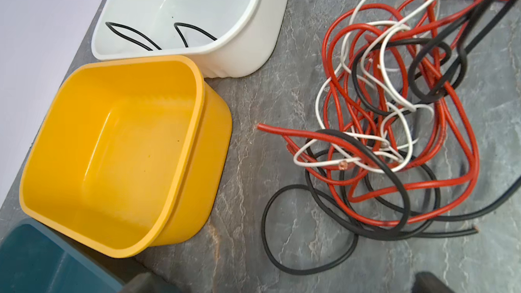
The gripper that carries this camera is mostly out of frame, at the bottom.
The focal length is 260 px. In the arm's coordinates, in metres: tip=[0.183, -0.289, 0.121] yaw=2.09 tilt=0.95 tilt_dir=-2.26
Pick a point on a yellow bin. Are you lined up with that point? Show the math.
Yellow bin: at (122, 177)
Spot straight below the gripper: (344, 275)
Offset right in the picture ≈ -0.257 m
Offset up in the picture ≈ 0.098 m
Picture right, in the arm's axes = (cos(yaw), sin(yaw)) = (cos(2.09), sin(2.09)) = (-0.496, 0.868)
Picture up, in the arm's axes = (-sin(yaw), cos(yaw)) = (-0.868, -0.496)
Move = offset right × picture right + offset up × picture up = -0.257 × (-0.496, 0.868) + 0.098 × (-0.868, -0.496) = (0.042, -0.272) m
Target = tip + move = (0.183, -0.289) + (0.042, -0.272) = (0.225, -0.561) m
Distance to move = √(0.042² + (-0.272)²) = 0.275 m
Lined up (within 0.02 m)? 0.275 ≥ 0.02, so no
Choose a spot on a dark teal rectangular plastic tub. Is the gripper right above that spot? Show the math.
Dark teal rectangular plastic tub: at (50, 281)
Spot straight below the gripper: (344, 275)
Offset right in the picture ≈ -0.342 m
Offset up in the picture ≈ -0.011 m
Picture right, in the arm's axes = (cos(yaw), sin(yaw)) = (cos(2.09), sin(2.09)) = (-0.496, 0.868)
Picture up, in the arm's axes = (-sin(yaw), cos(yaw)) = (-0.868, -0.496)
Move = offset right × picture right + offset up × picture up = -0.342 × (-0.496, 0.868) + (-0.011) × (-0.868, -0.496) = (0.179, -0.291) m
Target = tip + move = (0.183, -0.289) + (0.179, -0.291) = (0.362, -0.580) m
Distance to move = √(0.179² + (-0.291)²) = 0.342 m
Lined up (within 0.02 m)? 0.342 ≥ 0.02, so no
